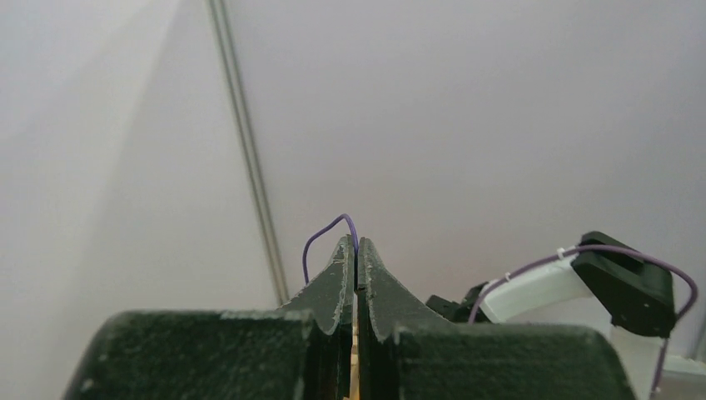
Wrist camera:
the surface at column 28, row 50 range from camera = 17.8 in
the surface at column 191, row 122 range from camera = 28.2 in
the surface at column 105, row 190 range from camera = 21.6 in
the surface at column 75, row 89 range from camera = 19.9 in
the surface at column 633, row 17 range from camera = 23.7 in
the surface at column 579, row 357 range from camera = 1.3 in
